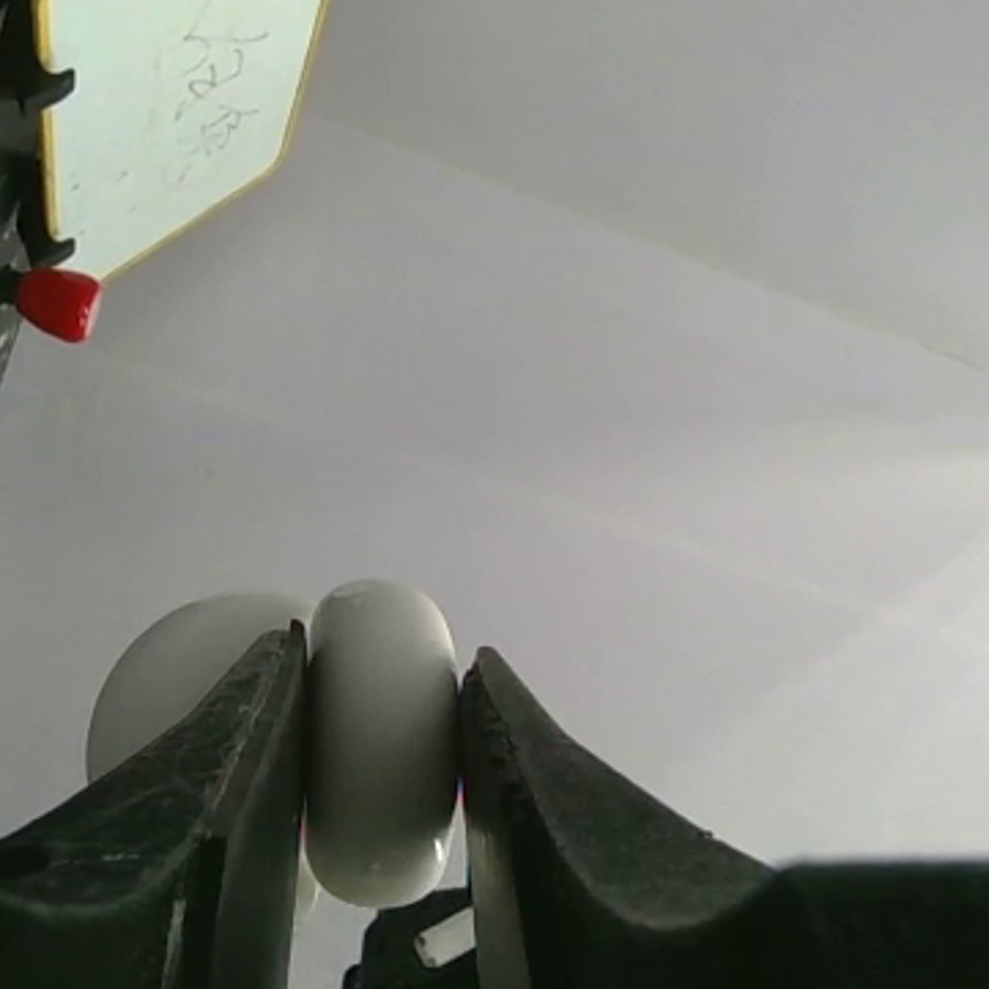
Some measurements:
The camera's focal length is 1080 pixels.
60 mm wide hole, the red-capped knob pass or not
a) Yes
b) No
a)
Measure the red-capped knob located at (58, 302) to the whiteboard located at (184, 15), straight line.
a) 327 mm
b) 169 mm
b)
How far back from the lens is the whiteboard?
a) 557 mm
b) 268 mm
a)
